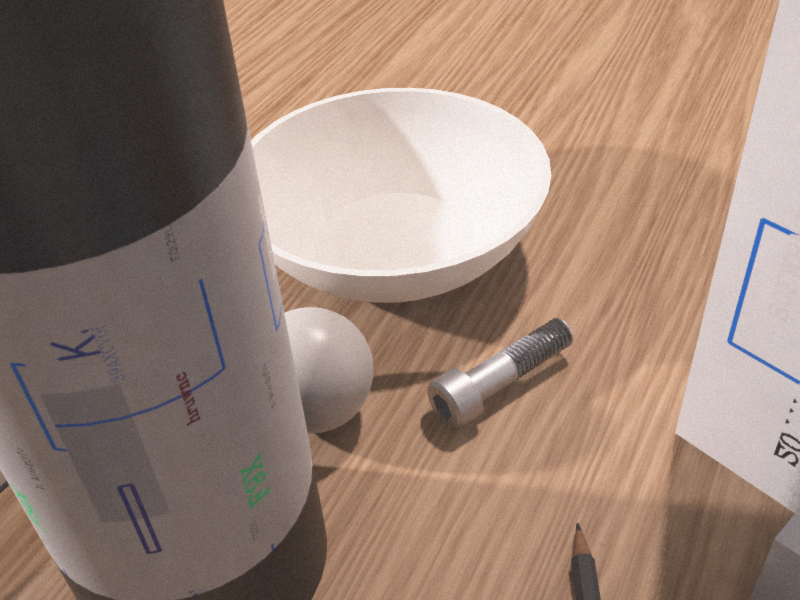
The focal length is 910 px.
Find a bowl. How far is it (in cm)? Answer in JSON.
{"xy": [397, 191], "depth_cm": 41.0}
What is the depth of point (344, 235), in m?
0.391
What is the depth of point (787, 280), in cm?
24.1
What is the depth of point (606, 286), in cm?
36.4
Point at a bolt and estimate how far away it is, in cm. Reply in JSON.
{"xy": [494, 374], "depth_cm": 31.4}
